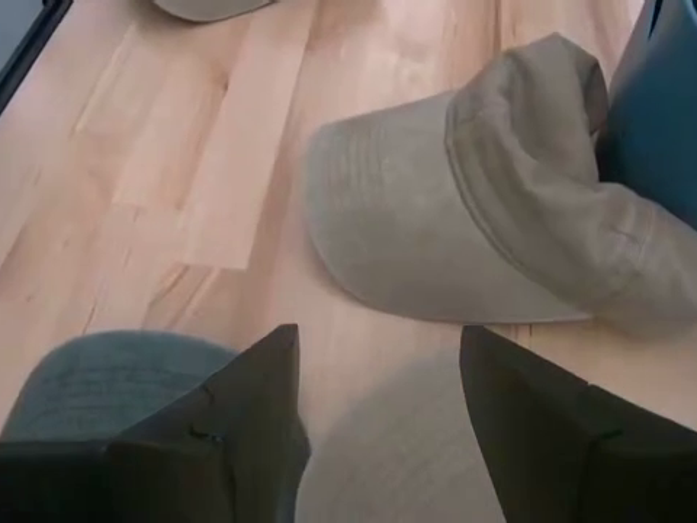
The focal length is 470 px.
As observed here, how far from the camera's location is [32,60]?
0.343 m

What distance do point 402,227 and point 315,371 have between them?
3.19 inches

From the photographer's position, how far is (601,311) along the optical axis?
0.208 m

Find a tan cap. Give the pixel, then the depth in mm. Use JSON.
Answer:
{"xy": [490, 218], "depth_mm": 211}

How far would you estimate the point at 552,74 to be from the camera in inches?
8.86

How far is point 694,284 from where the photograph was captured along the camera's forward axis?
7.47 inches

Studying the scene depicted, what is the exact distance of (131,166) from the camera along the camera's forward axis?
0.291 metres

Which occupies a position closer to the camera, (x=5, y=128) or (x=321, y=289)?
(x=321, y=289)

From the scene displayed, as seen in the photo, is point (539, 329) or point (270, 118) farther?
point (270, 118)

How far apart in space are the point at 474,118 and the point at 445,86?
112 mm

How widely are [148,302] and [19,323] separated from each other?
0.223ft

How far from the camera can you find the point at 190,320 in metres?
0.241

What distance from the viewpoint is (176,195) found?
0.918ft

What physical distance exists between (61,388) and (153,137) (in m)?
0.175

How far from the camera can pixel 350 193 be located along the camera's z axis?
22.9 cm

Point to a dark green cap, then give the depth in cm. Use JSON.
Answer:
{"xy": [112, 385], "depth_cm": 18.3}

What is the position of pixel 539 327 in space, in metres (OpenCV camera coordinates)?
(0.096, 0.033, 0.237)

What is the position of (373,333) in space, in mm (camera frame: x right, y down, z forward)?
(13, 36, 237)
